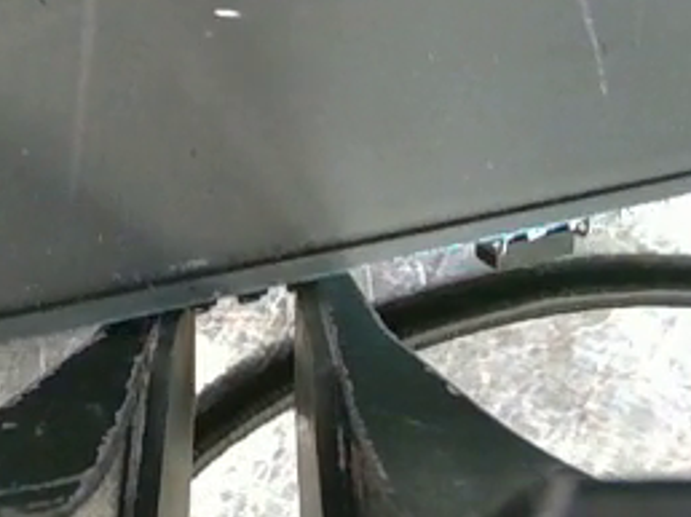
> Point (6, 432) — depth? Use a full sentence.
The camera is separated from point (6, 432) by 8.3 centimeters.
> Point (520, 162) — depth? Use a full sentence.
The camera is separated from point (520, 162) by 11.9 centimeters.
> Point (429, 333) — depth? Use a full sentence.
The camera is separated from point (429, 333) by 17.5 centimeters.
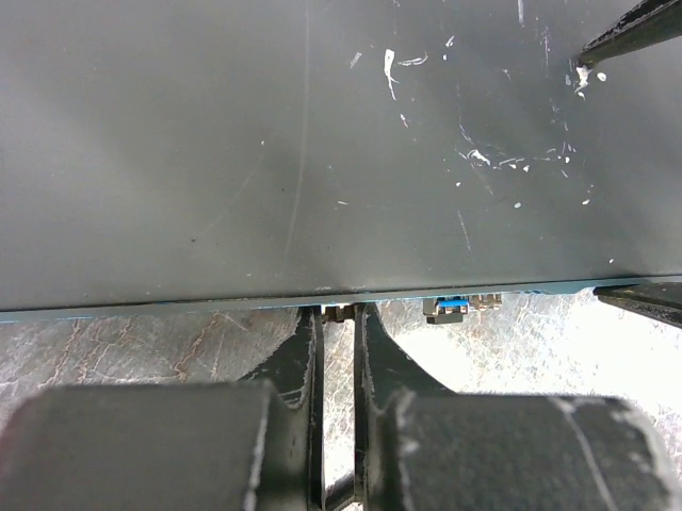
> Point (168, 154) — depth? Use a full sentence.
The camera is separated from point (168, 154) by 11.0 centimeters.
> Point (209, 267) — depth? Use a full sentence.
The camera is separated from point (209, 267) by 11.2 centimeters.
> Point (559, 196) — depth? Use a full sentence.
The camera is separated from point (559, 196) by 15.1 centimeters.
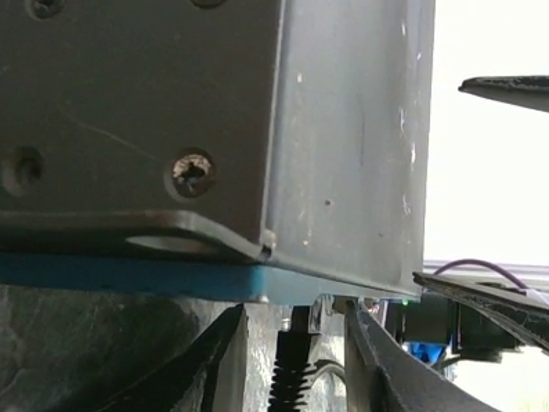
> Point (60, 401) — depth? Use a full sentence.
The camera is separated from point (60, 401) by 9.4 centimeters.
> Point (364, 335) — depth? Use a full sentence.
The camera is separated from point (364, 335) by 11.4 centimeters.
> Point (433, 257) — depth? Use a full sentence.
The camera is separated from point (433, 257) by 90.7 centimeters.
